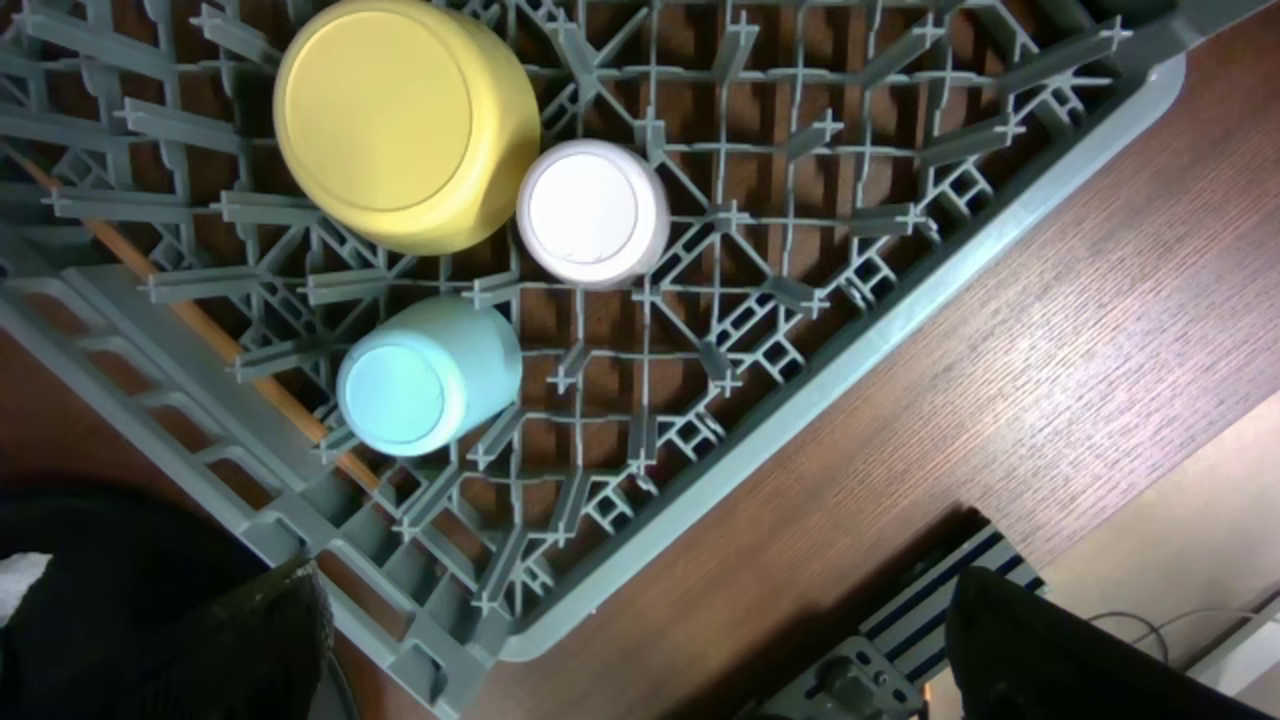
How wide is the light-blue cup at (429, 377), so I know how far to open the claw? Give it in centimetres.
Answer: 5.9 cm
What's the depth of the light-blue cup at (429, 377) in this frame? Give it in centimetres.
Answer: 27.8 cm
